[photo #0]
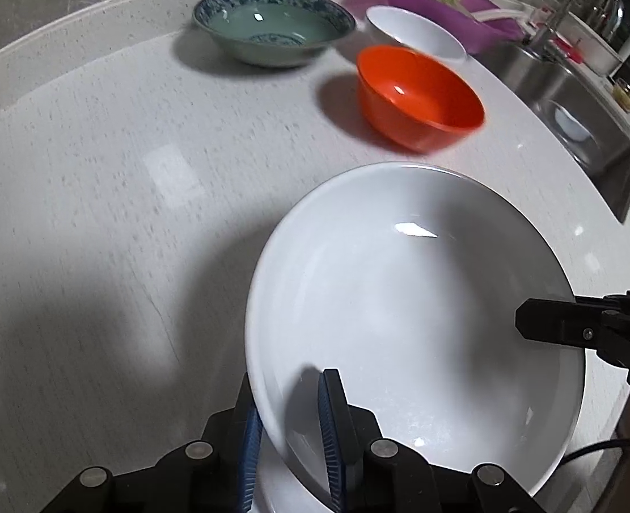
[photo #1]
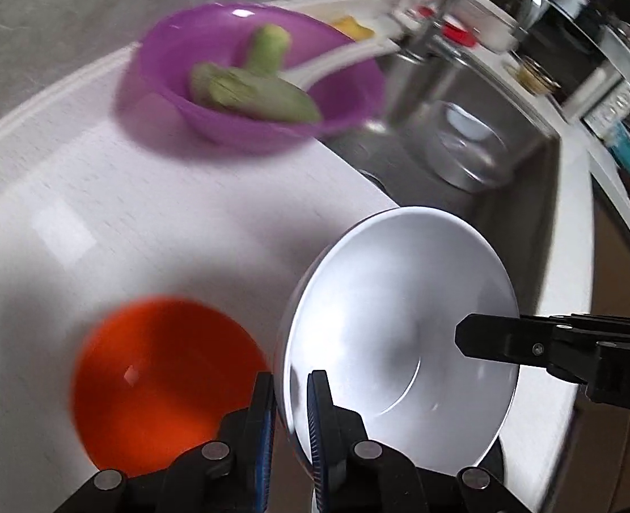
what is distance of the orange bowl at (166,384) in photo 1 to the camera 20.7 centimetres
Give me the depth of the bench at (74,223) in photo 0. 19.3 centimetres
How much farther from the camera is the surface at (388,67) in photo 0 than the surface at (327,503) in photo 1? 22.4 centimetres
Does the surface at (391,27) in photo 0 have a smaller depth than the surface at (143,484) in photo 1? no
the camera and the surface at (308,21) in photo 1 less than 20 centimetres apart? no
